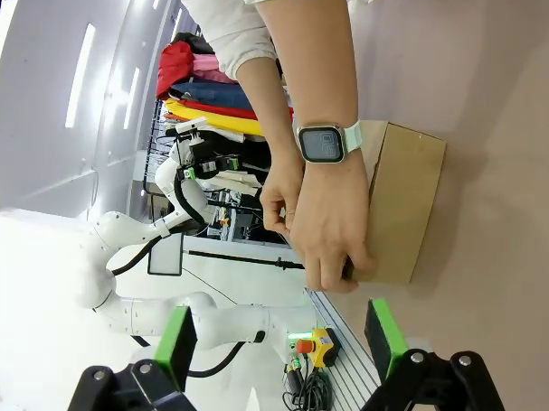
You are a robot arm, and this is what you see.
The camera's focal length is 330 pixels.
What is the Euclidean distance between the point at column 332, row 223 and the box seen at column 405, row 200? Round it. Reply in plain English.
Measured in 3D, the distance from the point at column 332, row 223 to the box seen at column 405, row 200 is 9 centimeters.
What is the direct line distance between the point at column 517, row 31 and the point at column 139, row 149? Round it. Reply in plain English.
The point at column 139, row 149 lies at a distance from the point at column 517, row 31 of about 639 centimeters.
How far away does the point at column 332, row 223 sit from the point where this was shot? Round it. Reply in plain English.
The distance between the lens and the point at column 332, row 223 is 33 centimeters.
